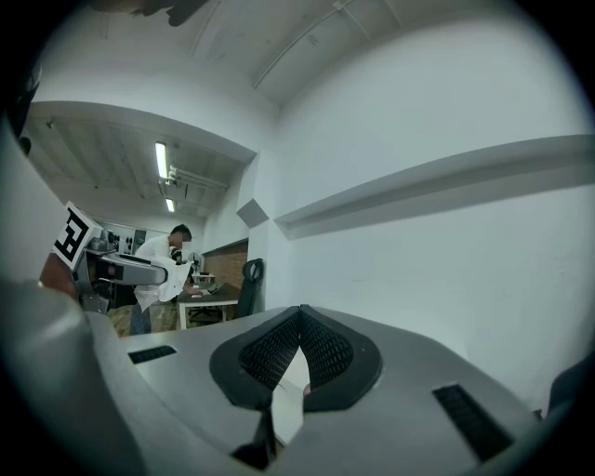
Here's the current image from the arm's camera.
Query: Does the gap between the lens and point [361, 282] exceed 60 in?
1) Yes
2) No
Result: 2
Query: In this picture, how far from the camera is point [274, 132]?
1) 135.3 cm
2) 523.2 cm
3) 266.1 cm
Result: 1
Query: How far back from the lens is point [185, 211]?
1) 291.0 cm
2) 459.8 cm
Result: 2
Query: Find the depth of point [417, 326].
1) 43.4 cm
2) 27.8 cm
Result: 1
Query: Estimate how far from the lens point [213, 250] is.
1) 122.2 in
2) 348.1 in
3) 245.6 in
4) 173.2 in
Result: 1
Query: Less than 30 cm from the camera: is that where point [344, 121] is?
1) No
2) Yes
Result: 1
